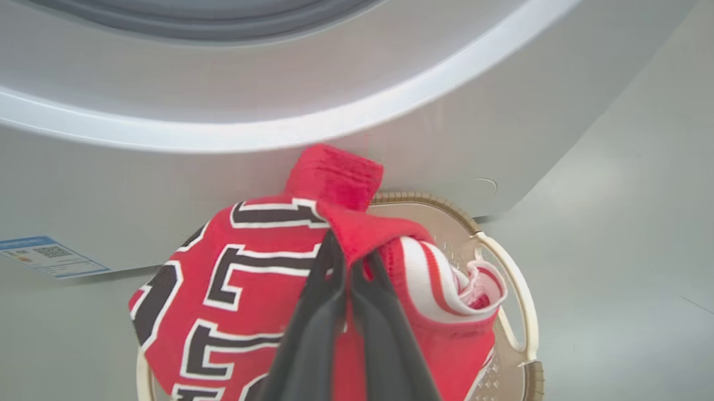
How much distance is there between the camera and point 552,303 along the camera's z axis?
42.4cm

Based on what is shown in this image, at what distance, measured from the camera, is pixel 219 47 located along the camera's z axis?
180 millimetres

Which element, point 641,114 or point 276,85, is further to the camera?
point 641,114

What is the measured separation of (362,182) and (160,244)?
248mm

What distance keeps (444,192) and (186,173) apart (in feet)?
0.86

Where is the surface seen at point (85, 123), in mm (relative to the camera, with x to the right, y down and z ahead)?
(-172, -48, 196)

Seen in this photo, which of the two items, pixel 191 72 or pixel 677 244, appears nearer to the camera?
pixel 191 72

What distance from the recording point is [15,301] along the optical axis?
1.235 ft

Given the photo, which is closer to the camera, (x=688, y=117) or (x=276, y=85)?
(x=276, y=85)

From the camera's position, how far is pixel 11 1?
0.434 ft

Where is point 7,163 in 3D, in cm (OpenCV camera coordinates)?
(-23.0, -2.4, 19.9)

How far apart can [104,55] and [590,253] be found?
1.851 feet

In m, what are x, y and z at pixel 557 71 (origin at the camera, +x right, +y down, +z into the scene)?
(0.142, -0.091, 0.232)

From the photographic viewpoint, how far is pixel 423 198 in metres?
0.32

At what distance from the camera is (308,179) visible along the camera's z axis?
0.712 feet

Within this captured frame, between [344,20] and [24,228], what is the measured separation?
1.071 feet

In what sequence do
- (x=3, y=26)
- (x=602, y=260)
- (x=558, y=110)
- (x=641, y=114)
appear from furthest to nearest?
(x=641, y=114) → (x=602, y=260) → (x=558, y=110) → (x=3, y=26)

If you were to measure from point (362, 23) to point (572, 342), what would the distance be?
16.77 inches

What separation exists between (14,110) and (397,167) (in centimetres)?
27.2

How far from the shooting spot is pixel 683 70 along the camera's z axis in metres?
0.69

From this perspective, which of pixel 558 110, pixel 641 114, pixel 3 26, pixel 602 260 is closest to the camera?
pixel 3 26

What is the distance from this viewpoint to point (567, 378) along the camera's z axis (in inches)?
15.07

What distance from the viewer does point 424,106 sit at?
23.6 centimetres
